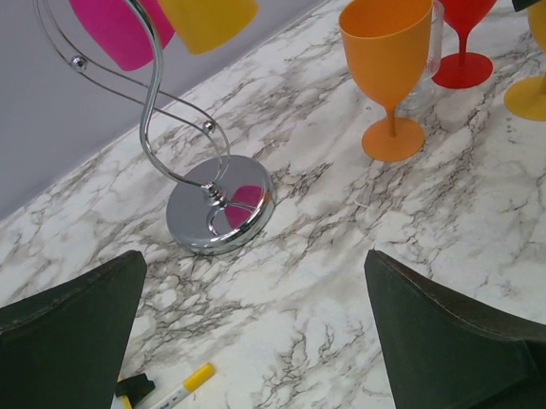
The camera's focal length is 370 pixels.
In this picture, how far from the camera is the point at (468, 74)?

Roughly 48.9 cm

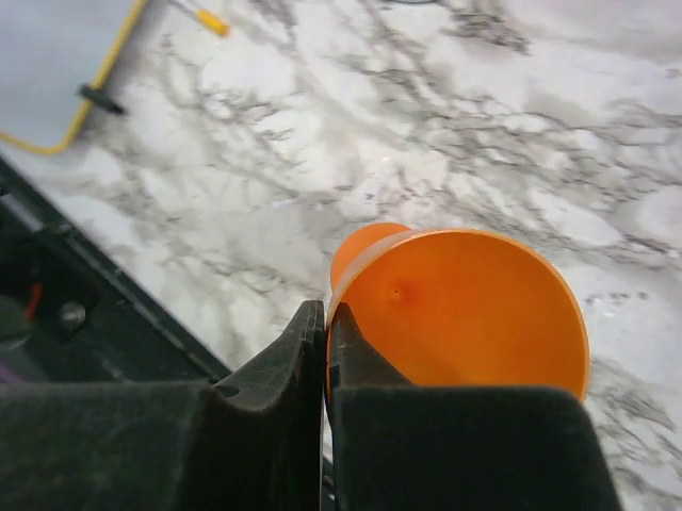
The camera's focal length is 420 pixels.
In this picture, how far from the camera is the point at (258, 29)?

Roughly 39.2 cm

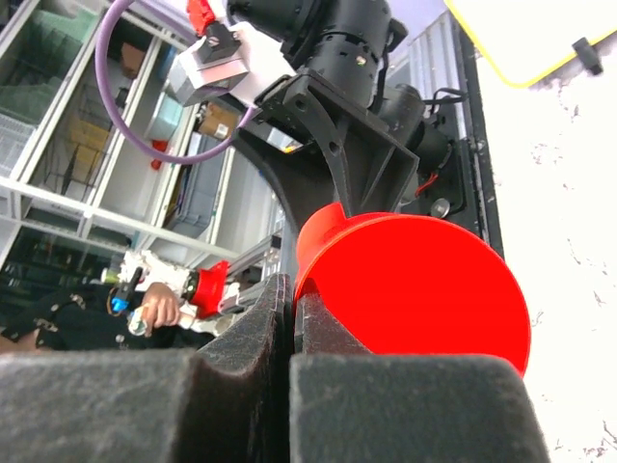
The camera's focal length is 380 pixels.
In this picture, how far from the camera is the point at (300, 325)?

Roughly 9.2 cm

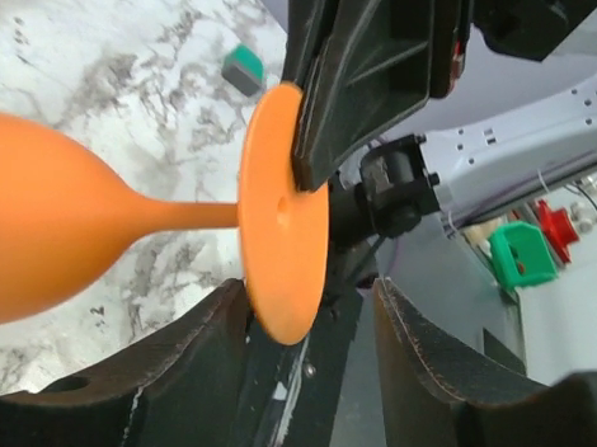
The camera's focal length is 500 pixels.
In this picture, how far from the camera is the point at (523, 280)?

Roughly 96.9 cm

